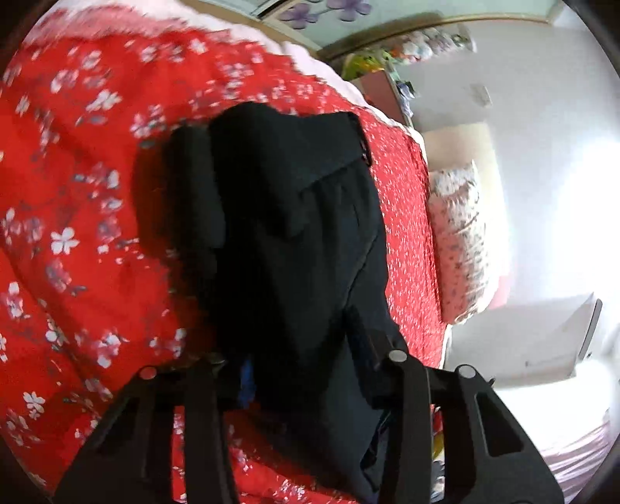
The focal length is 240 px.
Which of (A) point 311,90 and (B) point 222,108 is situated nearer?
(B) point 222,108

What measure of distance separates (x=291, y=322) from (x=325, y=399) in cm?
4.5

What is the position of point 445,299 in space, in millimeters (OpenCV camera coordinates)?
(684, 216, 1048)

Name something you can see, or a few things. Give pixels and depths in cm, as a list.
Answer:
- flowered pillow (460, 248): 93.9 cm
- pants (302, 240): 9.2 cm

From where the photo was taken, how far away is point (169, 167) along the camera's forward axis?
0.237 ft

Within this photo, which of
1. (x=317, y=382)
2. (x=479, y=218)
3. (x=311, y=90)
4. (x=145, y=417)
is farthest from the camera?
(x=479, y=218)

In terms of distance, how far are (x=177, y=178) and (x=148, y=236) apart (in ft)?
0.076

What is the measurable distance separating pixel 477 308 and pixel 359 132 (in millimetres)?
1247

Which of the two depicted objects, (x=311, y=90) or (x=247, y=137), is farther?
(x=311, y=90)

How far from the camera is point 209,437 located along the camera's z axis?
4.4 centimetres

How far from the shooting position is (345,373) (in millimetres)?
109

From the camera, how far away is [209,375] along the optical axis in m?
0.066

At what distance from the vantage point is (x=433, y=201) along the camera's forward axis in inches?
37.88

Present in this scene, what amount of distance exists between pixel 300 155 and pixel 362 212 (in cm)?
6.5

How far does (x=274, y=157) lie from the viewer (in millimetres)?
80

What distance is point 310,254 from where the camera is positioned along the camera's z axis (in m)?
0.095

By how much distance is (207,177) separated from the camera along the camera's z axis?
0.073 metres

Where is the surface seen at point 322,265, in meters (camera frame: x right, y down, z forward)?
(0.006, 0.004, 0.102)
